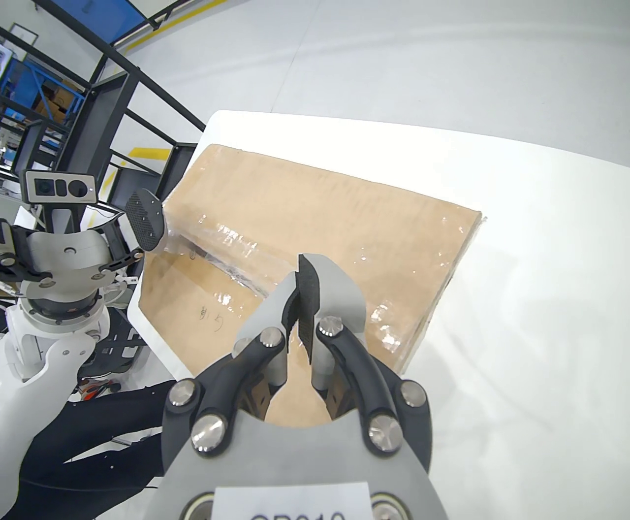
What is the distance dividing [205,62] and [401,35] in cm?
149.1

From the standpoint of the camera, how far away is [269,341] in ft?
0.272

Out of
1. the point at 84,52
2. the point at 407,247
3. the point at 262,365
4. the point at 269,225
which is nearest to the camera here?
the point at 262,365

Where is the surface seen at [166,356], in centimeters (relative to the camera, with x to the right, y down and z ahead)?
(-30.0, 19.9, 49.9)

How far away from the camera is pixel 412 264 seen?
6.19 inches

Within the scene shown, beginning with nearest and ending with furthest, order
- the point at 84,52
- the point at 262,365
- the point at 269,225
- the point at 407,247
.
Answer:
the point at 262,365, the point at 407,247, the point at 269,225, the point at 84,52

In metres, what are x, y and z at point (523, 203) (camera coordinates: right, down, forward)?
(0.257, -0.070, 0.269)

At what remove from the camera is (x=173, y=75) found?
1931mm

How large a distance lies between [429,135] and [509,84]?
2.912ft

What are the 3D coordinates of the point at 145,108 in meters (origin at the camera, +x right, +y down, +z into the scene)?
(-1.479, -1.397, 2.047)

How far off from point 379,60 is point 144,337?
4.686 ft

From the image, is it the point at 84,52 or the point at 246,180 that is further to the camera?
the point at 84,52

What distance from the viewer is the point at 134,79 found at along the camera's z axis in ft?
1.847

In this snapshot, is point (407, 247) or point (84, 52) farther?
point (84, 52)

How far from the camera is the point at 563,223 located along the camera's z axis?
248 millimetres

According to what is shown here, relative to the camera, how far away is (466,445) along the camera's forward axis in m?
0.256

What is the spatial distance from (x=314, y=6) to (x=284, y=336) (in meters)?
2.035

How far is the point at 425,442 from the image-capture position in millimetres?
64

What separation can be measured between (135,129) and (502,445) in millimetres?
2935

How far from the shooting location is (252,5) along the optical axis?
1629 millimetres

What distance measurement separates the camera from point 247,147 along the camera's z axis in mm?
509

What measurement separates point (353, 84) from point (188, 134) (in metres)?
1.195

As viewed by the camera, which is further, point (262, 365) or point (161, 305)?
point (161, 305)
